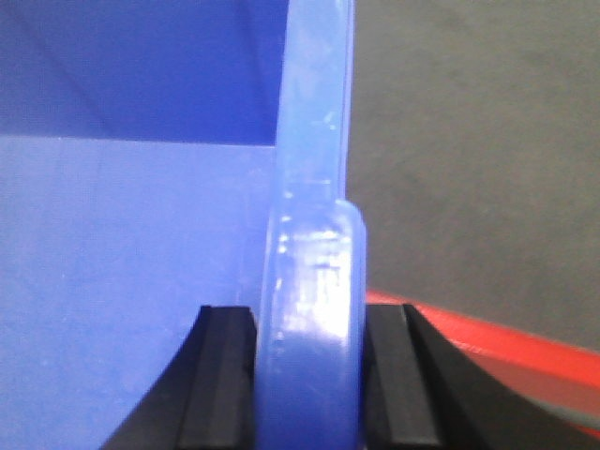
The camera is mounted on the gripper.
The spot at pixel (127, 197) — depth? 0.300 m
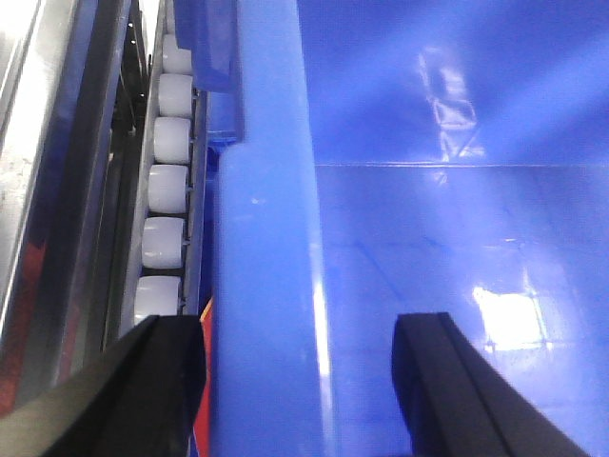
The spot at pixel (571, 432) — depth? 0.260 m
